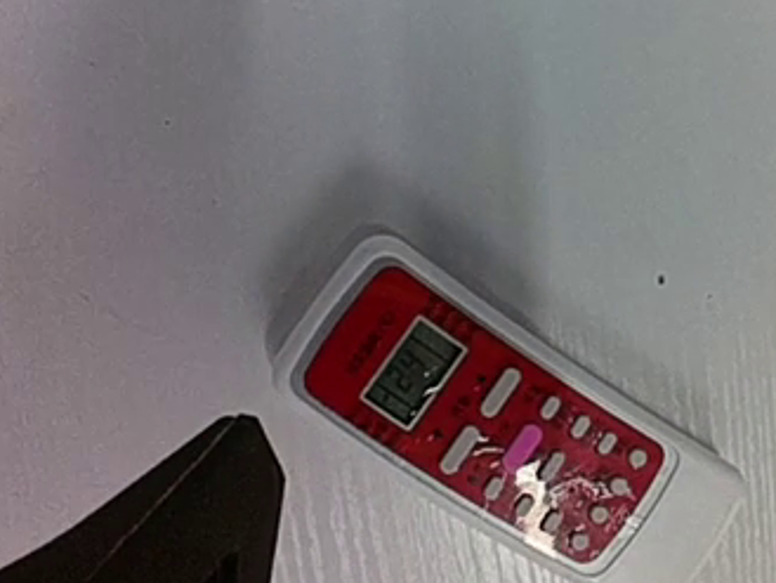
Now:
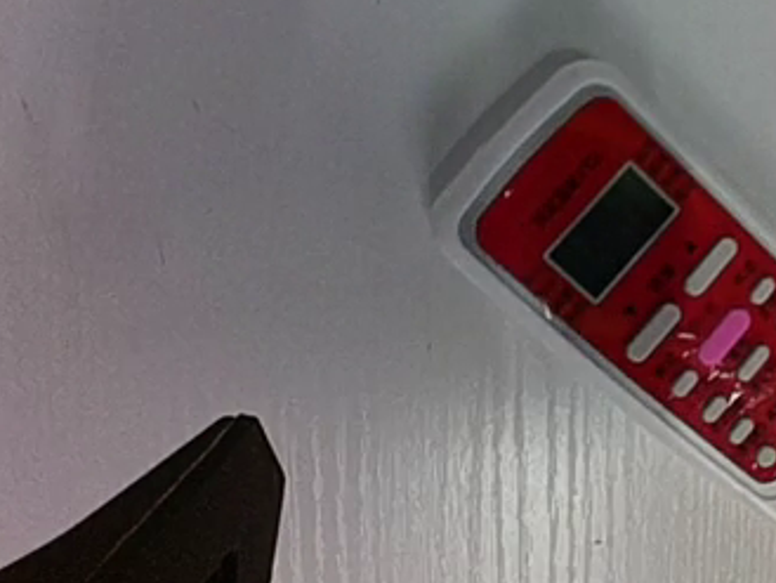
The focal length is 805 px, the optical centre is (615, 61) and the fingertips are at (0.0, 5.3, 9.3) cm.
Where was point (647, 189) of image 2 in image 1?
[437, 336]
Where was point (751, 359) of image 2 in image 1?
[549, 464]
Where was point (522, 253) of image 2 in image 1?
[342, 396]
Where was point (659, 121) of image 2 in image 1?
[440, 279]
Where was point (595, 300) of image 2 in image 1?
[407, 428]
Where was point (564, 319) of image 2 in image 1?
[384, 445]
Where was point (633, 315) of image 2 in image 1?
[440, 436]
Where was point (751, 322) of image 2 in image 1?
[543, 433]
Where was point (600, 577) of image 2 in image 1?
out of view
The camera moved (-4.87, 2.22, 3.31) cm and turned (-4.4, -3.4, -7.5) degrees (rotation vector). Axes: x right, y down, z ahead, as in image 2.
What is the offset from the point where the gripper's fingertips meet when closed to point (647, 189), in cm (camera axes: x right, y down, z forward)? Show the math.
Same point in image 1: (437, 336)
Lens distortion: too large to triangulate
Estimated depth: about 16.9 cm
Right of the camera = (x - centre x) * depth / focal length = (647 - 615) * 16.9 / 805 = 0.7 cm
Down from the camera = (y - centre y) * depth / focal length = (189 - 61) * 16.9 / 805 = 2.7 cm
Offset = (right, down, depth) - fingertips = (0.7, 2.7, 16.9) - (0.0, 5.3, 9.3) = (0.7, -2.6, 7.6) cm
Between the fingers? no
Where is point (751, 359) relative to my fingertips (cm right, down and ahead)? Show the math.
Same point in image 1: (549, 464)
Lens distortion: too large to triangulate
Estimated depth: about 17.0 cm
Right of the camera: about 3.0 cm
Down from the camera: about 6.7 cm
Offset = (right, down, depth) - fingertips = (3.0, 6.7, 17.0) - (0.0, 5.3, 9.3) = (3.0, 1.4, 7.7) cm
Between the fingers? no
